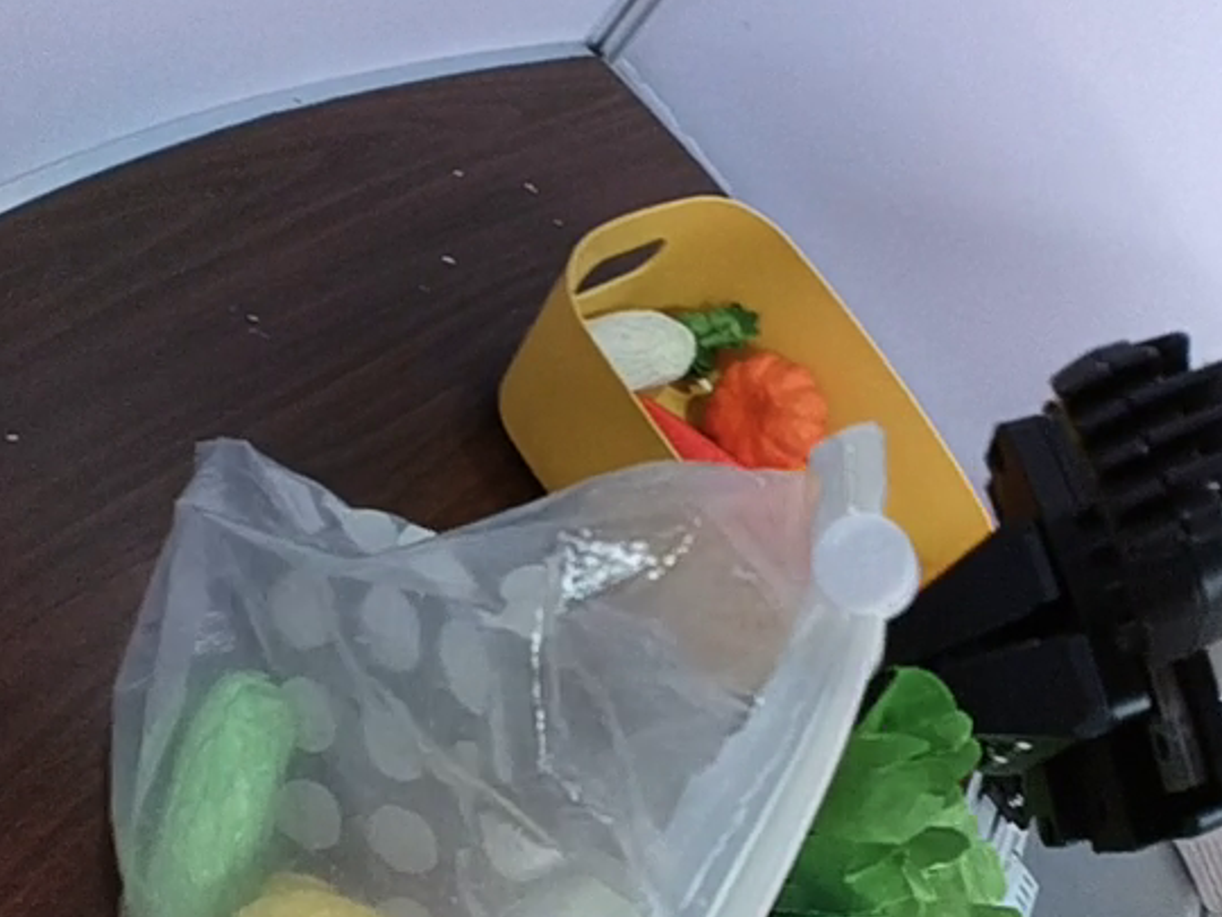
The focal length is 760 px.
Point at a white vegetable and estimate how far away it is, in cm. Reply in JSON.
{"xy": [648, 347], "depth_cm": 44.6}
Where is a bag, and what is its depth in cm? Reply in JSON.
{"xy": [422, 766], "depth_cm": 23.7}
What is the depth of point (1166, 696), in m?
0.129
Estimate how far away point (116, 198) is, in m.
0.318
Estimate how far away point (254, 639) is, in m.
0.257
